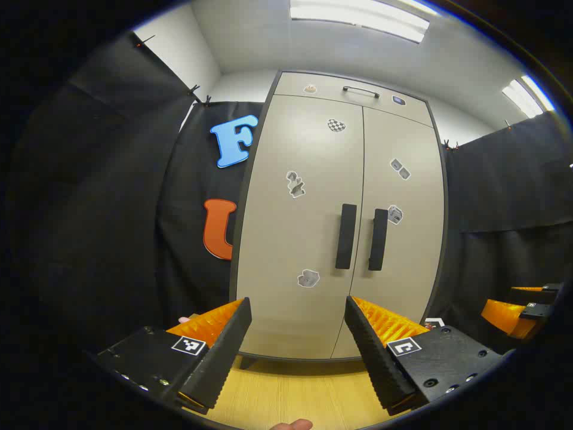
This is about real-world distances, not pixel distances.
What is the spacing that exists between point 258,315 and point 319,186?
34.8 cm

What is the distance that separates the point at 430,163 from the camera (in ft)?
1.241

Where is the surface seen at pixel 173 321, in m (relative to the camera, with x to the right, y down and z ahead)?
(-0.633, 0.640, 0.744)

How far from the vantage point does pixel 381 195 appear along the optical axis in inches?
15.16

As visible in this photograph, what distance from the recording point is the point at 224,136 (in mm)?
906

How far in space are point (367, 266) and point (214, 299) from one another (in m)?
0.763

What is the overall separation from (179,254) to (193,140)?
2.161ft

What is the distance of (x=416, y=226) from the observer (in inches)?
14.87

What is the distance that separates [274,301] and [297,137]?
0.416 meters

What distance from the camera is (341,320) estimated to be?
361 mm

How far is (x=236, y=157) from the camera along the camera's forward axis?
0.901 metres

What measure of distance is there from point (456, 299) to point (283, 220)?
4.396 ft

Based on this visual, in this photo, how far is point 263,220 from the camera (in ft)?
1.268

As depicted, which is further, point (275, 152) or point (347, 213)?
point (275, 152)

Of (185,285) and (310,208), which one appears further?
(185,285)

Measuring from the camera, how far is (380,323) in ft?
0.298

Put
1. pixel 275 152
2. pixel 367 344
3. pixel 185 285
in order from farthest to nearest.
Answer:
1. pixel 185 285
2. pixel 275 152
3. pixel 367 344

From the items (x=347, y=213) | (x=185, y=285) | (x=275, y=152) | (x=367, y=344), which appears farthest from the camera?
(x=185, y=285)

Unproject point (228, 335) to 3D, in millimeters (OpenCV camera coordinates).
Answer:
(-37, 82, 91)

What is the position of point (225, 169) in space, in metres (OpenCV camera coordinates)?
(-0.302, -0.251, 0.887)

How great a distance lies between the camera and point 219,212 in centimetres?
85.0

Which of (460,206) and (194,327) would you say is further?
(460,206)

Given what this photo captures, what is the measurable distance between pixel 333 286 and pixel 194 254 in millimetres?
693
